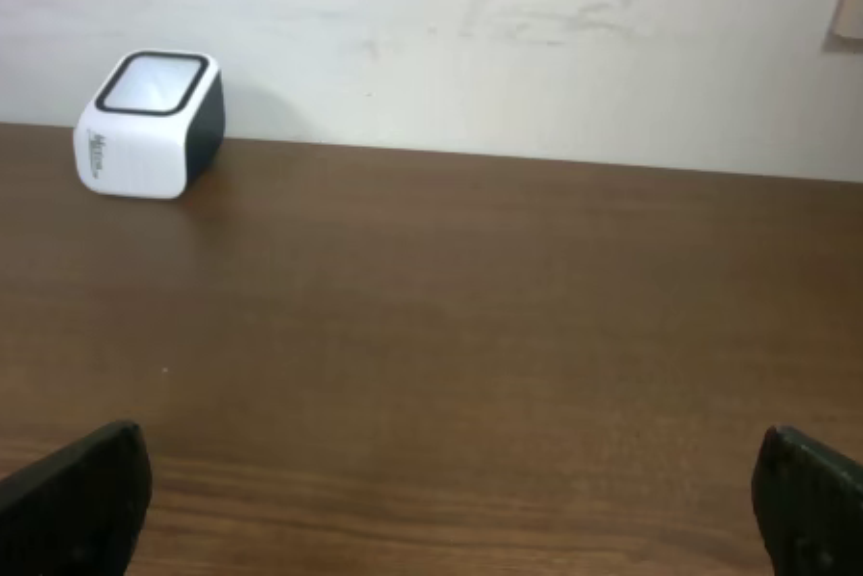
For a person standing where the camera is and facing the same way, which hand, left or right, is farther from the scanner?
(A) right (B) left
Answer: A
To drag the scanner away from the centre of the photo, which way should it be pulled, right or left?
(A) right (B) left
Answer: B
